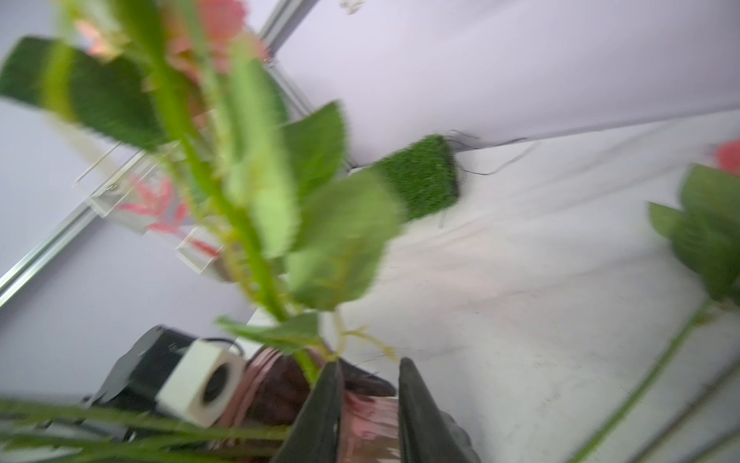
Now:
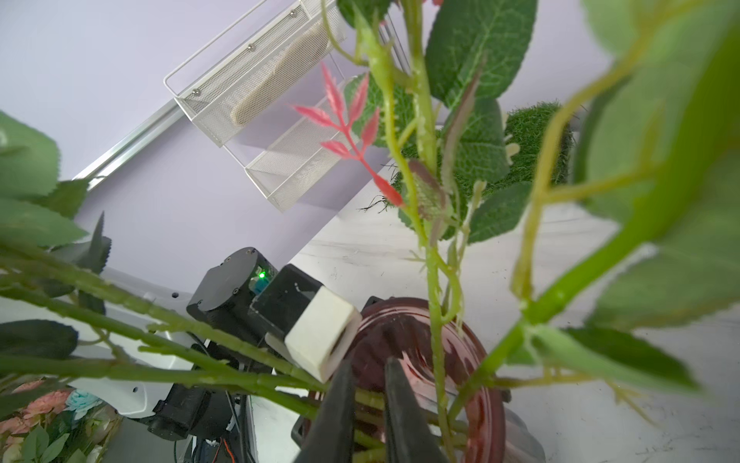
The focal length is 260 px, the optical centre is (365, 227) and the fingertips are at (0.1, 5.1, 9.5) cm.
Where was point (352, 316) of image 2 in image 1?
[223, 359]
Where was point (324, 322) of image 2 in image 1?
[194, 371]
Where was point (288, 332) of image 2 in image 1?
[158, 389]
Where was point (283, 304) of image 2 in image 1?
[157, 366]
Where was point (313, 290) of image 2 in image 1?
[186, 345]
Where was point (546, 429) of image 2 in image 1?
[471, 415]
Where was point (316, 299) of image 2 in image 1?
[188, 353]
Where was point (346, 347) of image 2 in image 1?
[231, 390]
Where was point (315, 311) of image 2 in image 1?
[186, 363]
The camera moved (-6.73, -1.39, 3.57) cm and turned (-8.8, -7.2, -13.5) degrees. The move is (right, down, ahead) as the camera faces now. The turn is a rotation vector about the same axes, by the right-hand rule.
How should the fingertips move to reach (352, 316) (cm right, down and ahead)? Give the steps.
Match in image 1: (223, 359)
Lens distortion: small
Corrected for the turn = (223, 359) rotated by (8.8, 7.2, 13.5) degrees = (250, 278)
Shift in x = 250 - 352 = -102 px
Pixels from centre = 250 - 365 = -115 px
Depth = (focal length × move right - pixels from centre × move ahead) / shift = (260 × (-6.73) - (-115) × 3.57) / (-102) = (-1749.8 - (-410.55)) / (-102) = -1339.25 / (-102) = 13.1 cm
Right of the camera ≈ -0.7 cm
Down from the camera ≈ 4.2 cm
From the fingertips = (right, down, depth) - fingertips = (-0.7, 4.2, 13.1) - (0.1, 5.1, 9.5) = (-0.8, -0.9, 3.6) cm
Between the fingers? no
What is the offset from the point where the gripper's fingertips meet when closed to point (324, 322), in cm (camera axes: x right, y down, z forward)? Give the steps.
Match in image 1: (194, 371)
Lens distortion: small
Corrected for the turn = (194, 371) rotated by (8.8, 7.2, 13.5) degrees = (225, 281)
Shift in x = 225 - 324 = -99 px
Pixels from centre = 225 - 365 = -140 px
Depth = (focal length × move right - pixels from centre × move ahead) / shift = (260 × (-6.73) - (-140) × 3.57) / (-99) = (-1749.8 - (-499.8)) / (-99) = -1250 / (-99) = 12.6 cm
Right of the camera ≈ -2.0 cm
Down from the camera ≈ 4.3 cm
From the fingertips = (right, down, depth) - fingertips = (-2.0, 4.3, 12.6) - (0.1, 5.1, 9.5) = (-2.1, -0.8, 3.1) cm
Between the fingers? no
